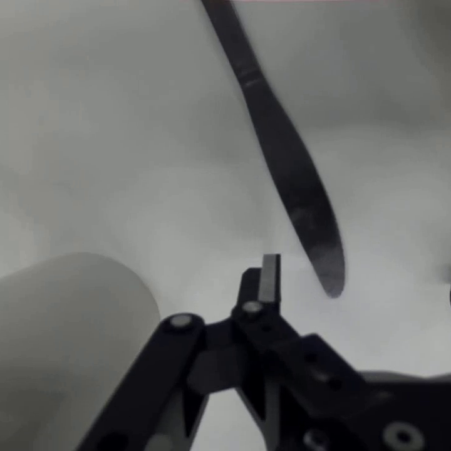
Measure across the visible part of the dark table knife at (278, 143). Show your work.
Real size ≈ 1.5 cm
Edge pixels: (262, 151), (298, 135)
Size in the image = √((298 − 262)² + (151 − 135)²) = 39 px
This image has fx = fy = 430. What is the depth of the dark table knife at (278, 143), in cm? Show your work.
Distance = focal length × real size / size in the image = 430 × 1.5 / 39 = 16.5 cm
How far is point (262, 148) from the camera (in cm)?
16.2
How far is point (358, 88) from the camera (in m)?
0.151
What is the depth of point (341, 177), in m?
0.162
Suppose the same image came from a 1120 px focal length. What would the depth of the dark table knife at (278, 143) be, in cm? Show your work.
Distance = focal length × real size / size in the image = 1120 × 1.5 / 39 = 43.1 cm
